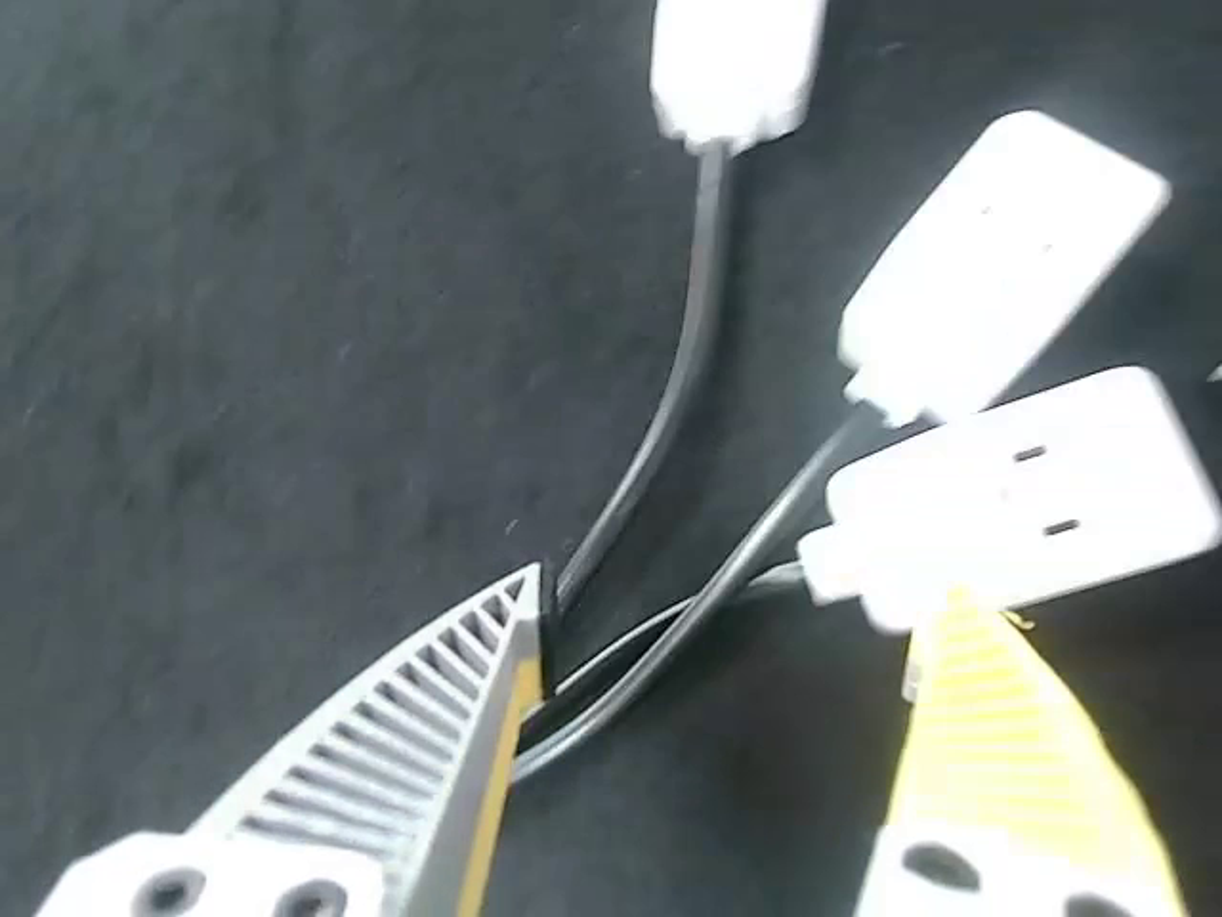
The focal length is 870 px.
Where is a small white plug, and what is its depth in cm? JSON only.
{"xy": [732, 58], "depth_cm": 17.5}
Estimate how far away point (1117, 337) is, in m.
0.162
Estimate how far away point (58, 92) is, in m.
0.231
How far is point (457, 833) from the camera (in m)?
0.090
